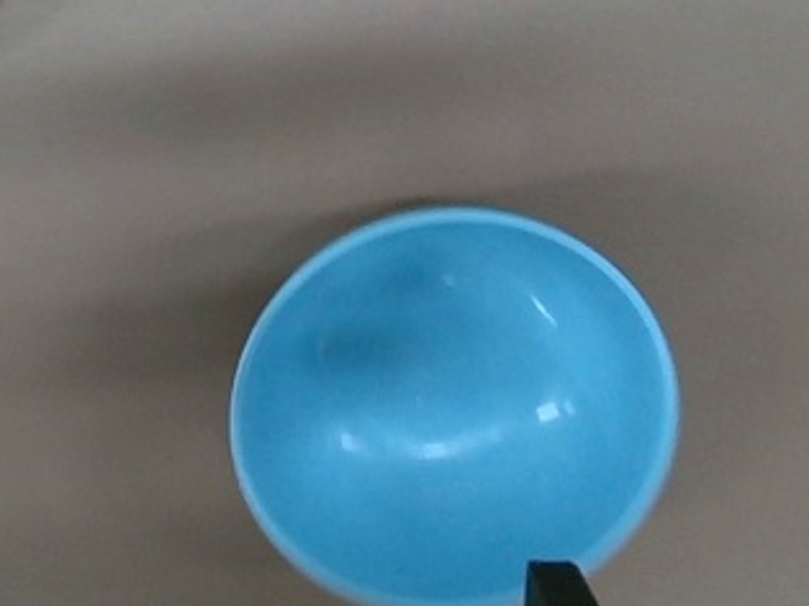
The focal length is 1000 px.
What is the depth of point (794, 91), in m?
0.326
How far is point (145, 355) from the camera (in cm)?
34.9
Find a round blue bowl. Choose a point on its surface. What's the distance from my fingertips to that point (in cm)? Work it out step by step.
Where the fingertips would meet: pixel (235, 582), depth ≈ 16.4 cm
Round blue bowl: pixel (458, 381), depth ≈ 33.8 cm
Forward = object depth − fingertip depth = 33.8 − 16.4 = 17.4 cm
Right of the fingertips ≈ 6.5 cm
Down from the fingertips ≈ -0.3 cm
Total distance = √(forward² + right² + down²) = √(17.4² + 6.5² + (-0.3)²) = 18.6 cm
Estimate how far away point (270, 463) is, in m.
0.314
